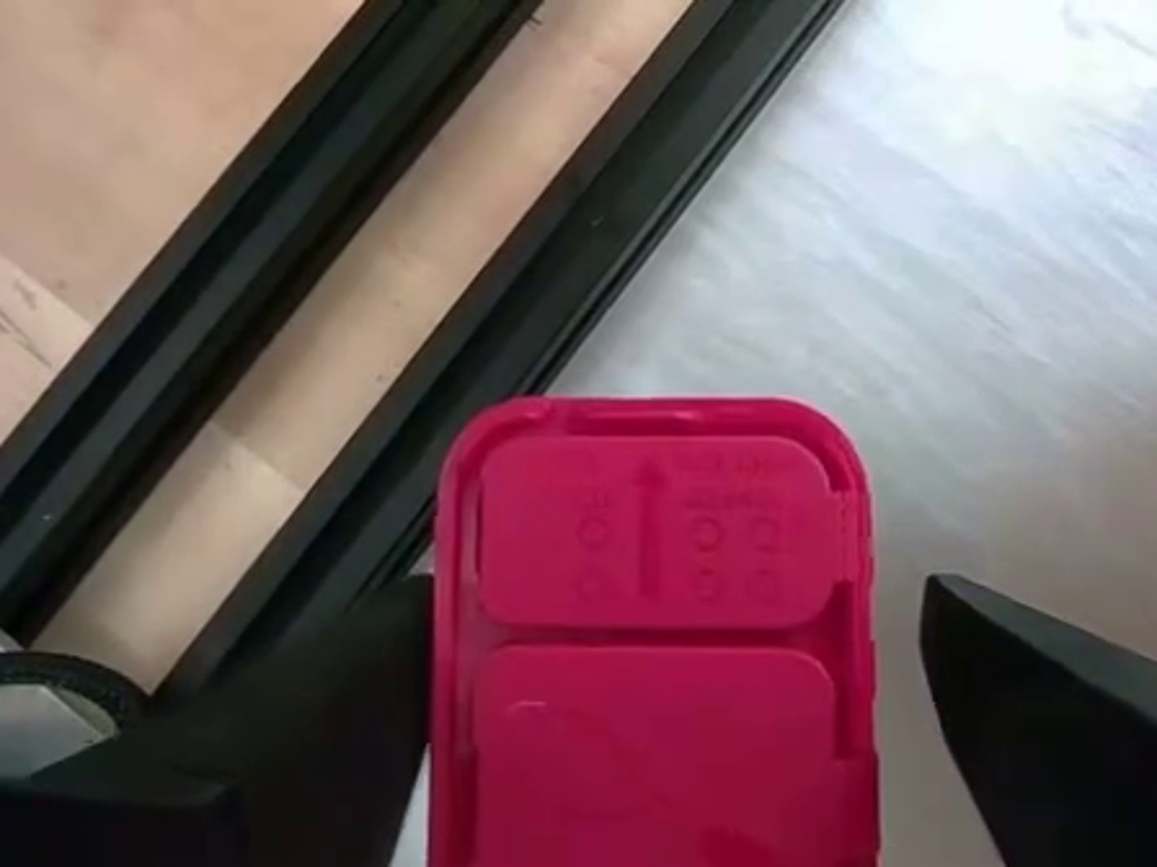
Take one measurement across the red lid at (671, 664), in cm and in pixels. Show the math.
Actual span ≈ 4.8 cm
Edges: (435, 664), (871, 664)
Apparent span = 871 - 435 = 436 px
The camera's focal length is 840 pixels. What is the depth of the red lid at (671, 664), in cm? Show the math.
Depth = focal length · actual span / apparent span = 840 · 4.8 / 436 = 9.2 cm
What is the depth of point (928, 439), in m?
0.171
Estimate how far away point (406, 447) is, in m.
0.154
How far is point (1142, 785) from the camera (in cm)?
6.9
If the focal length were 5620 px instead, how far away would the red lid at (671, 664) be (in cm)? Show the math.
Depth = focal length · actual span / apparent span = 5620 · 4.8 / 436 = 61.9 cm
